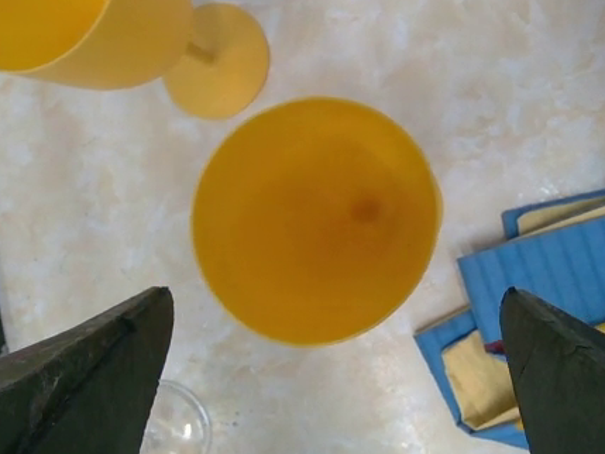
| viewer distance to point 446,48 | 32.4 centimetres |
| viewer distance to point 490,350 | 30.5 centimetres |
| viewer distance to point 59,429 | 9.3 centimetres |
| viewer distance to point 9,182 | 41.5 centimetres |
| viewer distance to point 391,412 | 34.7 centimetres |
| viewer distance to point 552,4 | 30.6 centimetres |
